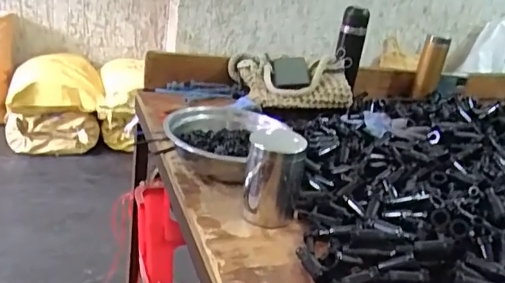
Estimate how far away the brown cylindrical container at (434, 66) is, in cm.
134.0
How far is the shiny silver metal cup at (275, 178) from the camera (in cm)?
70.6
